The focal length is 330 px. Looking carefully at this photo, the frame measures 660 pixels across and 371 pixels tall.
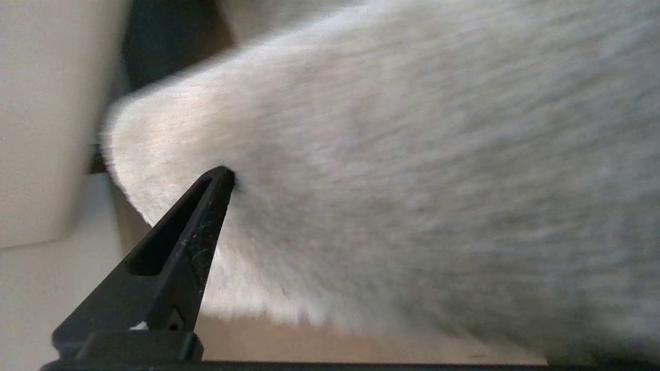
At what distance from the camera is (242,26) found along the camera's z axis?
358 mm

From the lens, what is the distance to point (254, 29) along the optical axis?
1.126ft

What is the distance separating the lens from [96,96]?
0.32 m

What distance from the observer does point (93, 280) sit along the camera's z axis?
579mm
